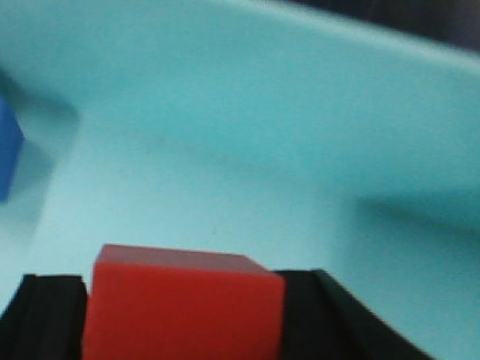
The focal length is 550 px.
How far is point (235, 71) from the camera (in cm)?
20.6
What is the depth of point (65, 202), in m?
0.255
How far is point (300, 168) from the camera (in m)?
0.259
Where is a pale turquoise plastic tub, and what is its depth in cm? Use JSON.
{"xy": [197, 114], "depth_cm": 24.0}
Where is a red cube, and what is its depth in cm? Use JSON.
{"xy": [183, 337], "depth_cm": 9.1}
